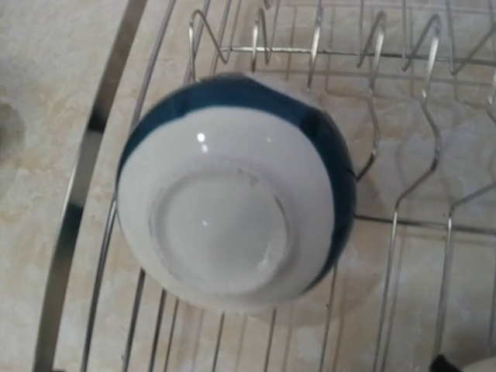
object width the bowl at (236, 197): 0.103 meters.
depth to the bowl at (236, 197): 0.148 meters.
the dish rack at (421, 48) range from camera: 0.263 meters.
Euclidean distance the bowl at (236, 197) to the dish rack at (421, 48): 0.203 meters.
